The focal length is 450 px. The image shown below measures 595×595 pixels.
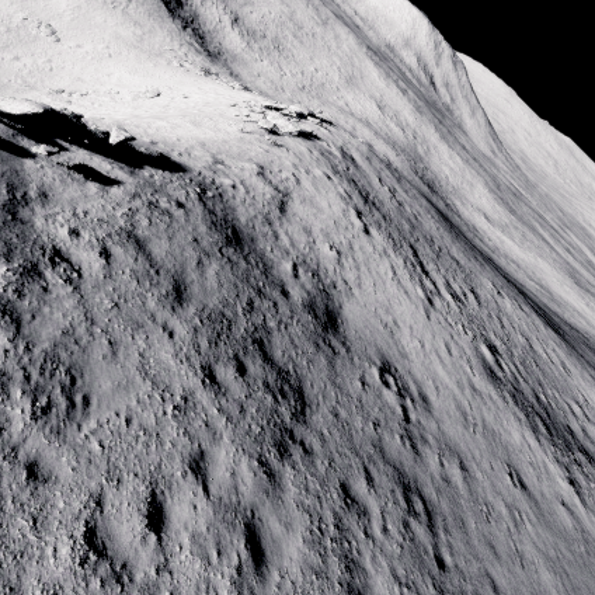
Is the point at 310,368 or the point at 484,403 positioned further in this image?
the point at 484,403

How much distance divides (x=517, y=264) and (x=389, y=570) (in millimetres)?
75470

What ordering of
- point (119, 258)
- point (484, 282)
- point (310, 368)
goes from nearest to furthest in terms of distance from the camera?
1. point (119, 258)
2. point (310, 368)
3. point (484, 282)

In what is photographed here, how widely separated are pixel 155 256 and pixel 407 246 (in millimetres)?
18211

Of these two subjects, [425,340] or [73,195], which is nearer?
[73,195]

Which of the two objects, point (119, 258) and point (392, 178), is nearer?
point (119, 258)

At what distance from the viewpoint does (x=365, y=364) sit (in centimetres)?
1458

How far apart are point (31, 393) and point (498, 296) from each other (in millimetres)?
31519

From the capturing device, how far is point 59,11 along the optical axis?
175 feet

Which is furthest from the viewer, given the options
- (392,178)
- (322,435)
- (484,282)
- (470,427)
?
(392,178)

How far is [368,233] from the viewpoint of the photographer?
76.4ft

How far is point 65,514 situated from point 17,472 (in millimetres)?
910

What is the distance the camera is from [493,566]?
12236mm

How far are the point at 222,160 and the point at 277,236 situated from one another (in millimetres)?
5576

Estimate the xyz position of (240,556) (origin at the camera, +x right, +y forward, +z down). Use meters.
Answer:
(-0.99, 7.53, 4.39)

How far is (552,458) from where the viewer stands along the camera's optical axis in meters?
19.8

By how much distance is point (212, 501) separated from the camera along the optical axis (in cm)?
781

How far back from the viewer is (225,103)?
118ft

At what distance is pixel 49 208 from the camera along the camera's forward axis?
33.5 ft

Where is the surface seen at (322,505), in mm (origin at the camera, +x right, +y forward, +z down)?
(469, 9516, 4359)

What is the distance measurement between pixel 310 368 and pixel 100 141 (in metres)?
10.9

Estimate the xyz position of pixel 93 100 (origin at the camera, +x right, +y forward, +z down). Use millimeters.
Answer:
(-19172, 40023, -18480)

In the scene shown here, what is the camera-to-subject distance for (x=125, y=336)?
28.8ft
